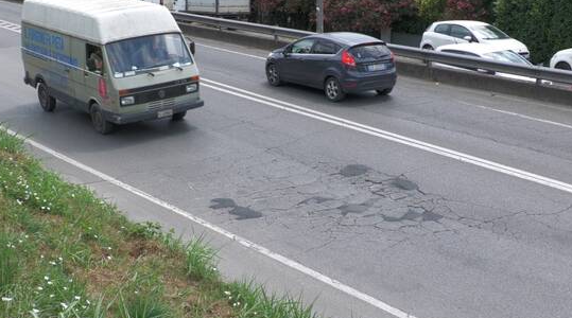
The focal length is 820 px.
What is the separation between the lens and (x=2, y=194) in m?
8.79

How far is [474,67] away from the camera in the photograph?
802 inches

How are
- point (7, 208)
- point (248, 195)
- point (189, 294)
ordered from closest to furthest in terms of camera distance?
point (189, 294) → point (7, 208) → point (248, 195)

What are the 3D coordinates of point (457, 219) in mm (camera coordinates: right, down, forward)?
(2269, 806, 10822)

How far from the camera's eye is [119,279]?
7116 millimetres

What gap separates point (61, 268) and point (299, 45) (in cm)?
1381

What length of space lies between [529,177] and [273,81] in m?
9.20

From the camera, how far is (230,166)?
1364 centimetres

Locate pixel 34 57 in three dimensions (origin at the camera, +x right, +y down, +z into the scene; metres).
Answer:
(-5.46, -2.20, 17.61)

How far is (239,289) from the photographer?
737 centimetres

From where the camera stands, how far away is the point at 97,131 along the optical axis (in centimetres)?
1622

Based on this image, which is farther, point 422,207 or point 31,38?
point 31,38

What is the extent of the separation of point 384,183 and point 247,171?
2321 millimetres

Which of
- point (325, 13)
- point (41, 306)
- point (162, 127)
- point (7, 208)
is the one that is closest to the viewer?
point (41, 306)

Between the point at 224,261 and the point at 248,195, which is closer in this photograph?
the point at 224,261

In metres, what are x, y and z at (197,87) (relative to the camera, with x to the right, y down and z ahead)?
(-1.74, -1.41, 16.07)

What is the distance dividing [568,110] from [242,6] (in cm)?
2419

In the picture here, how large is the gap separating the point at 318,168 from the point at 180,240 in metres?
4.88

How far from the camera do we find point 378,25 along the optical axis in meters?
35.2

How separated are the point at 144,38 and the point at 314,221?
6.38m

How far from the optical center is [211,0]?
3865 centimetres

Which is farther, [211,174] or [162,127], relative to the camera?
[162,127]

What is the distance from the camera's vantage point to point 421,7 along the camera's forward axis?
33.9 m
